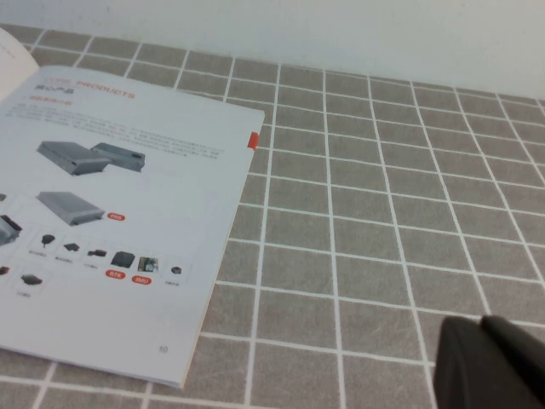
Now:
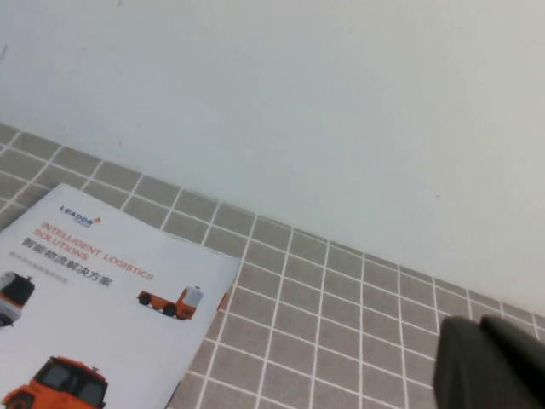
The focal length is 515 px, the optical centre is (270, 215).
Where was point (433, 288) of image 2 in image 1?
[499, 103]
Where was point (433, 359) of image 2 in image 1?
[521, 162]
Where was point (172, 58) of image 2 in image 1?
out of view
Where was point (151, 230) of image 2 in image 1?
[163, 89]
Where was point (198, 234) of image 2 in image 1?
[219, 88]
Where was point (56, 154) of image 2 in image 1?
[40, 37]
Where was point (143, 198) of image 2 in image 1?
[147, 63]
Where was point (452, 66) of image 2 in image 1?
out of view
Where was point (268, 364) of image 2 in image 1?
[333, 187]
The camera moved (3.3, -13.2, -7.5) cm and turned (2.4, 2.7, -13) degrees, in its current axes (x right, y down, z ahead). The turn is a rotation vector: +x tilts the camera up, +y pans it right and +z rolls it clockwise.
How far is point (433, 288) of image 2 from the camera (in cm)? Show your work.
In image 1: (499, 103)
Lens distortion: small
With the camera's turn undone = (499, 103) rotated by (-2.4, -2.7, 13) degrees = (486, 177)
Shift in y = 177 - 288 = -111 px
Pixels from centre = 177 - 215 = -38 px
Depth = (focal length * move down - pixels from centre * move ahead) / shift = (515 * (-13.2) - (-38) * (-7.5)) / (-111) = (-6798 - 285) / (-111) = -7083 / (-111) = 63.8 cm
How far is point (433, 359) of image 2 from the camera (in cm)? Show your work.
In image 1: (521, 162)
Lens distortion: small
With the camera's turn undone = (521, 162) rotated by (-2.4, -2.7, 13) degrees = (494, 238)
Shift in y = 238 - 359 = -121 px
Pixels from centre = 238 - 215 = 23 px
Depth = (focal length * move down - pixels from centre * move ahead) / shift = (515 * (-13.2) - 23 * (-7.5)) / (-121) = (-6798 - (-172.5)) / (-121) = -6625.5 / (-121) = 54.8 cm
